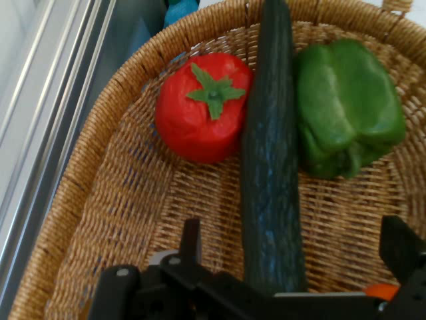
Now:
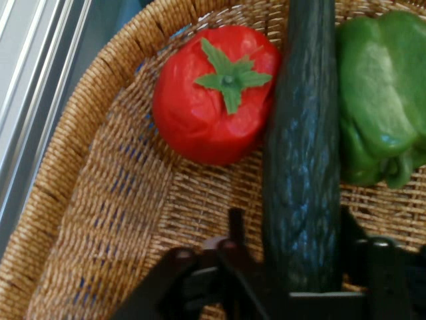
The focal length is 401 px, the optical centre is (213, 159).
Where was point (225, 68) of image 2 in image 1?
[210, 85]
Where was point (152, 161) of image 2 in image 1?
[156, 161]
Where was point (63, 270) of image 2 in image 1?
[85, 246]
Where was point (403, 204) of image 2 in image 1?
[359, 193]
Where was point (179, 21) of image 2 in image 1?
[175, 50]
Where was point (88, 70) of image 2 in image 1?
[105, 88]
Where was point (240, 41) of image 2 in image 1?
[222, 65]
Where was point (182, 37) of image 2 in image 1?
[178, 62]
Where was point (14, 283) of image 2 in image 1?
[48, 250]
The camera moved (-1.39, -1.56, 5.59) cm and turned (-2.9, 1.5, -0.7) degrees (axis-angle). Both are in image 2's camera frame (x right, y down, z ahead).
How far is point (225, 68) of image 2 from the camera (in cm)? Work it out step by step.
Same point in image 1: (210, 85)
Lens distortion: small
With the camera's turn undone = (210, 85) rotated by (2.9, -1.5, 0.7) degrees = (200, 64)
Disparity in x = 200 - 225 = -25 px
Pixels from centre = 200 - 213 = -13 px
Depth = (focal length · move right - pixels from centre · move ahead) / disparity = (401 · (-1.39) - (-13) · 5.59) / (-25) = (-557.39 - (-72.67)) / (-25) = -484.72 / (-25) = 19.4 cm
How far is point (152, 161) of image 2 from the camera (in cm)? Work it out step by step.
Same point in image 1: (156, 161)
Lens distortion: small
With the camera's turn undone = (156, 161) rotated by (2.9, -1.5, 0.7) degrees = (145, 140)
Disparity in y = 140 - 161 = -21 px
Pixels from centre = 140 - 159 = -19 px
Depth = (focal length · move down - pixels from centre · move ahead) / disparity = (401 · (-1.56) - (-19) · 5.59) / (-21) = (-625.56 - (-106.21)) / (-21) = -519.35 / (-21) = 24.7 cm
